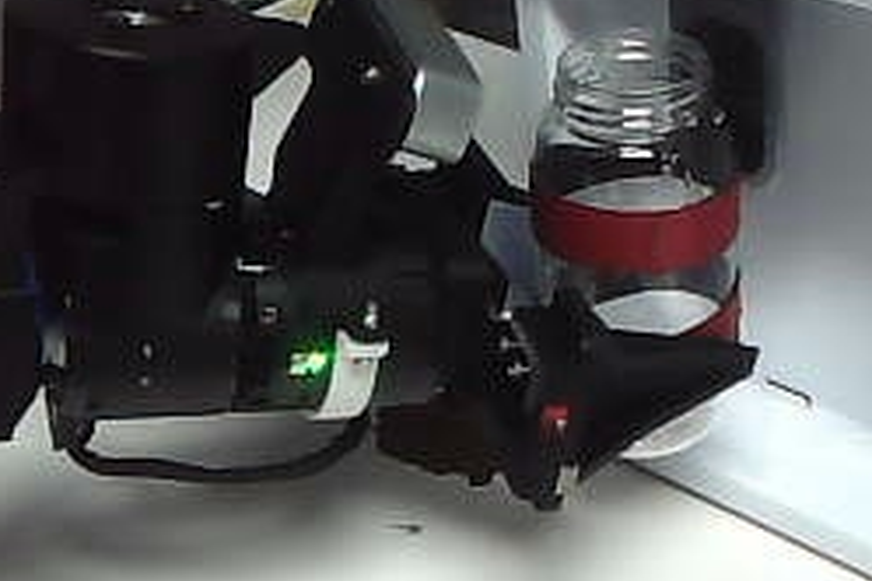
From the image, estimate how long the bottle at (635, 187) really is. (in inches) 3.4 inches
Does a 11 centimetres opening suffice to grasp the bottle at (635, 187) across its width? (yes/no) yes
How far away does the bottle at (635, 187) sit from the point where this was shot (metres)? 0.455 metres
